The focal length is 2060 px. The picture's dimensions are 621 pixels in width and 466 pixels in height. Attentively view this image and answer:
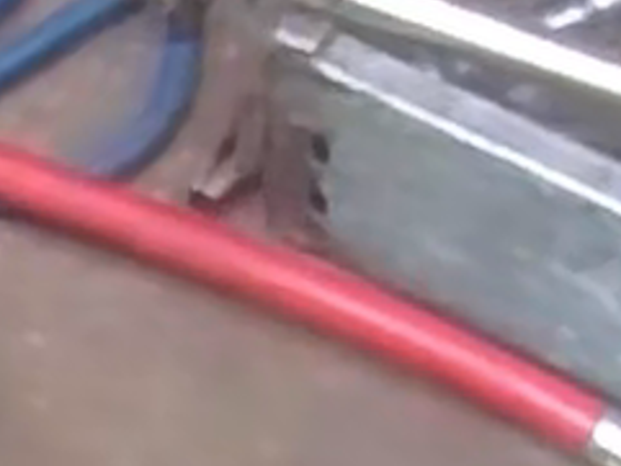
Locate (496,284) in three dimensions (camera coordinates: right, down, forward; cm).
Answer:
(4.7, 1.3, 51.8)

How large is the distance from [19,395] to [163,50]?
0.376 ft

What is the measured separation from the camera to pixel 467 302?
0.530 meters

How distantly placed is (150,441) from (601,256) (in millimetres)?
126

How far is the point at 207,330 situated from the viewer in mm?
549

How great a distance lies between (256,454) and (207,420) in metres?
0.016

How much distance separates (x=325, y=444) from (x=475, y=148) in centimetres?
9.1

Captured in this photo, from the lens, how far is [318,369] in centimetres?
53.6

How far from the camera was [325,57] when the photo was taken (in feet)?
1.605

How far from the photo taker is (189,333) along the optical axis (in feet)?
1.799

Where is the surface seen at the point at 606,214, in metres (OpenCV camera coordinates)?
(0.068, -0.004, 0.473)

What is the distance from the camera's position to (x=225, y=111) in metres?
0.565

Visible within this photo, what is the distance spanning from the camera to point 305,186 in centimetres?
53.2

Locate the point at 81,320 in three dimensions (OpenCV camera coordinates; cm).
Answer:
(-6.1, 2.4, 55.4)

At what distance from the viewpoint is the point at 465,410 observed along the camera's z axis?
523mm

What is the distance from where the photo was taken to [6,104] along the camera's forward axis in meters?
0.587
